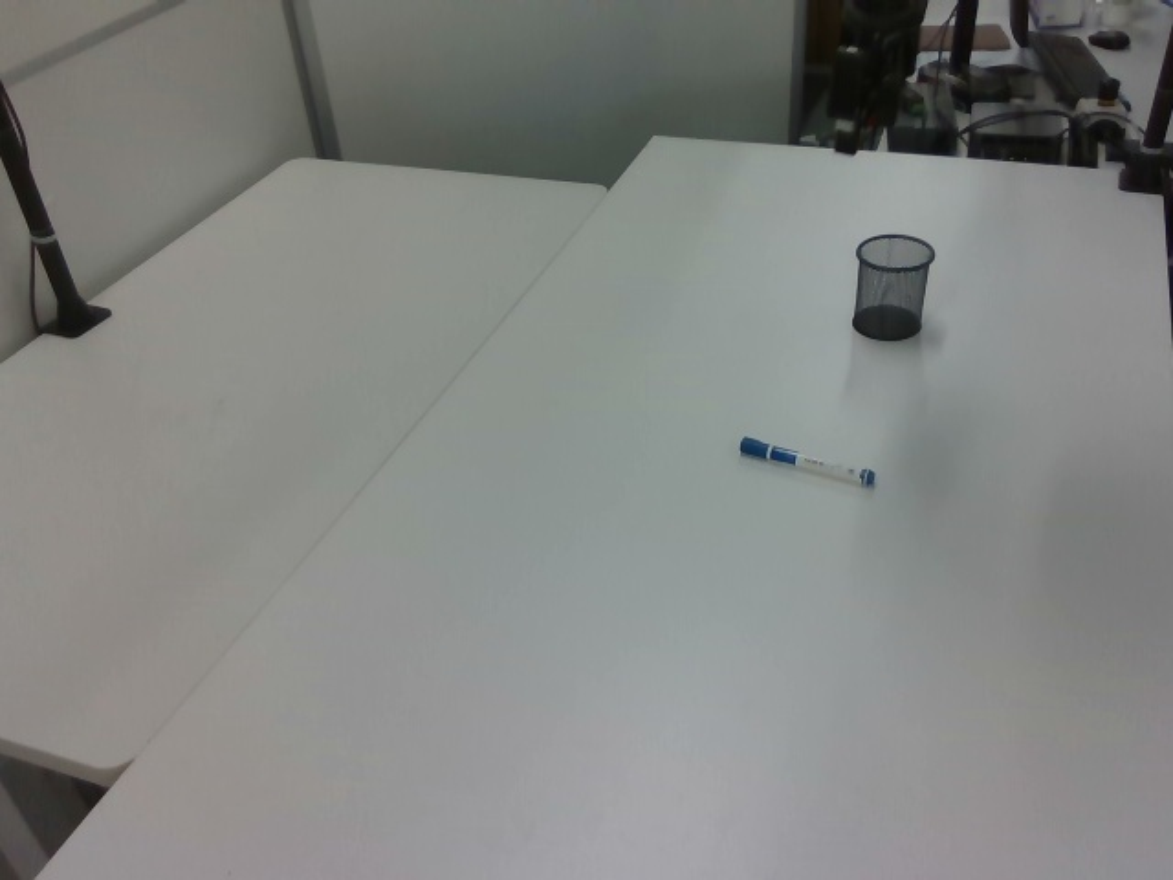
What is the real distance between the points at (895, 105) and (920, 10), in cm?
12.1
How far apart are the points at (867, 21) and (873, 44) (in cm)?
2.2
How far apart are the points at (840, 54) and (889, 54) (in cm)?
5.7
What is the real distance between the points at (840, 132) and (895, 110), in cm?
10.1
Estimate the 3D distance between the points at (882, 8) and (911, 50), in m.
0.113
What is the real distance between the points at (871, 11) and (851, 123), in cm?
9.9
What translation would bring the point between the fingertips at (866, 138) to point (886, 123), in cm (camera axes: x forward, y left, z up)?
2.6, -2.7, 2.2
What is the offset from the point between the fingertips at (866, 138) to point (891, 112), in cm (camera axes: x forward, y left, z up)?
1.7, -3.0, 3.0
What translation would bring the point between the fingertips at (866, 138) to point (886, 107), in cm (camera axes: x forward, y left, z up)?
1.7, -2.5, 3.6
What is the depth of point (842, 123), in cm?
105.6
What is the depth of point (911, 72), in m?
1.117
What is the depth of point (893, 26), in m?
1.009
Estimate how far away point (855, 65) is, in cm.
100.7
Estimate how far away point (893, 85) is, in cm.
111.3
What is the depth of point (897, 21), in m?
1.006
